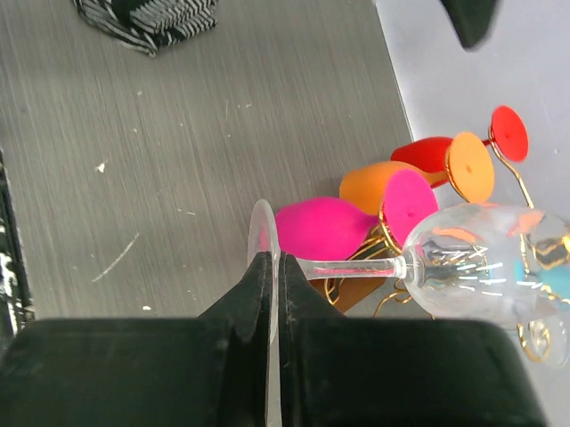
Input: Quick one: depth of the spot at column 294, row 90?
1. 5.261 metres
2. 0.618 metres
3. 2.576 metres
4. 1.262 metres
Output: 2
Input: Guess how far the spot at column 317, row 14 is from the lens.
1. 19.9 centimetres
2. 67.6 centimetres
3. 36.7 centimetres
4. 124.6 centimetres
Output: 2
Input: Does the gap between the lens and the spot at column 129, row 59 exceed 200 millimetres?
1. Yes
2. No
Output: 1
